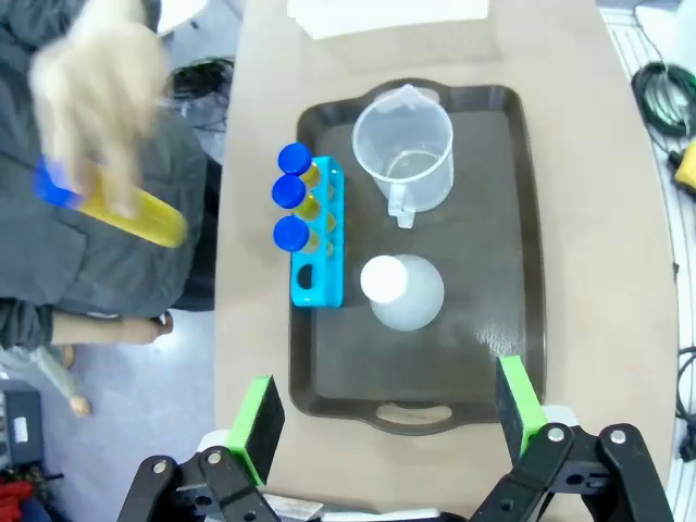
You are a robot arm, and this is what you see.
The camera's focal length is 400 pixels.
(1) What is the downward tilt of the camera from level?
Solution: Around 71 degrees
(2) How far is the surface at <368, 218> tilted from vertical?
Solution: Around 89 degrees
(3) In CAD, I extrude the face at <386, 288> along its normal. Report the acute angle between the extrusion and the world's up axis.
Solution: Around 3 degrees
